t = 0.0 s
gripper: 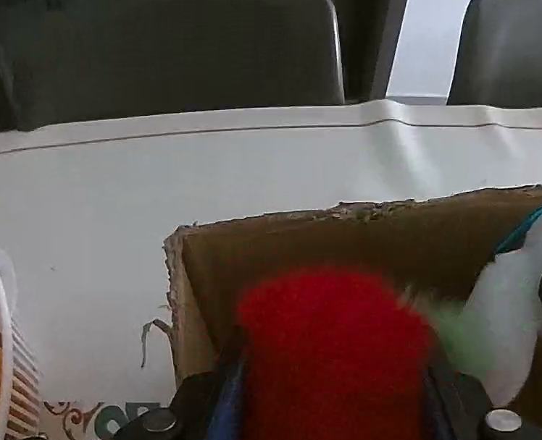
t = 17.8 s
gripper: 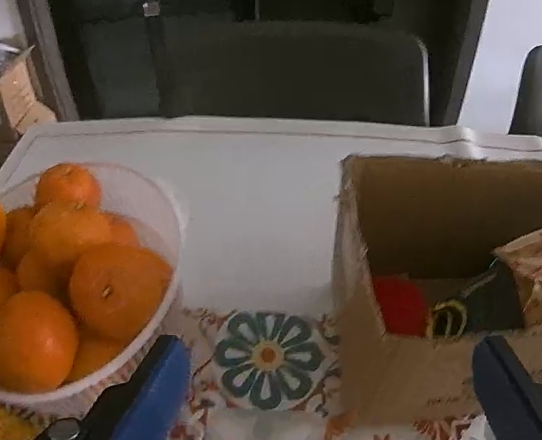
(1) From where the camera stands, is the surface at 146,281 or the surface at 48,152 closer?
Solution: the surface at 146,281
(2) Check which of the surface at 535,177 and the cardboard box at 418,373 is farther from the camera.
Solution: the surface at 535,177
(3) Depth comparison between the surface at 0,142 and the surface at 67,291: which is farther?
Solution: the surface at 0,142
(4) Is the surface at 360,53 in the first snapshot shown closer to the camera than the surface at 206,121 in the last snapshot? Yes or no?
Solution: no
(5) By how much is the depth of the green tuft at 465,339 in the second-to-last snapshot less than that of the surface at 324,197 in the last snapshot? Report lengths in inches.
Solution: 14.3in
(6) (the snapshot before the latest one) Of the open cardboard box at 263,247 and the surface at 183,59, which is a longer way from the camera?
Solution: the surface at 183,59
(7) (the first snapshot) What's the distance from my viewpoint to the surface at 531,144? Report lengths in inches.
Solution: 17.4in
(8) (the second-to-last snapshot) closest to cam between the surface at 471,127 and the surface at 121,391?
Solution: the surface at 121,391
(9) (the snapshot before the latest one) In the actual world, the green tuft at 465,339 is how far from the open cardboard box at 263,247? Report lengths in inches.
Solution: 4.0in
